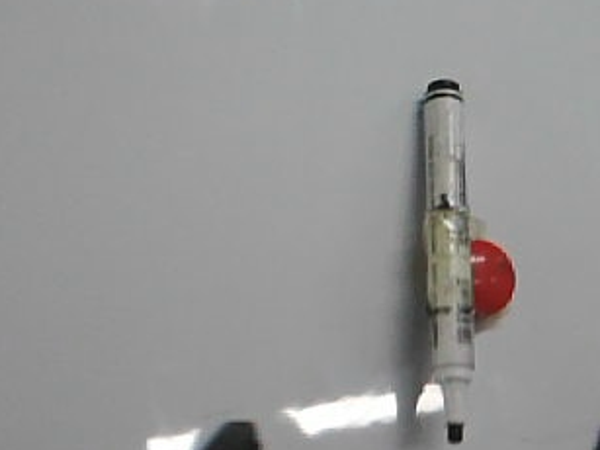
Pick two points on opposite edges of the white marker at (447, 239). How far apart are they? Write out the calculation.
Real size: about 12.7 cm
Edge pixels: (440, 80), (456, 442)
Size in the image = sqrt((456 - 440)^2 + (442 - 80)^2) = 362 px
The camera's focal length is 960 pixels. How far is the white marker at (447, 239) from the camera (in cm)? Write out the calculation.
Depth = focal length * real size / size in the image = 960 * 12.7 / 362 = 33.7 cm
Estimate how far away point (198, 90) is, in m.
0.330
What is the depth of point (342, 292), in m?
0.335
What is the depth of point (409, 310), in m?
0.342
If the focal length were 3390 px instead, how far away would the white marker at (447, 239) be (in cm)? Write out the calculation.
Depth = focal length * real size / size in the image = 3390 * 12.7 / 362 = 118.9 cm
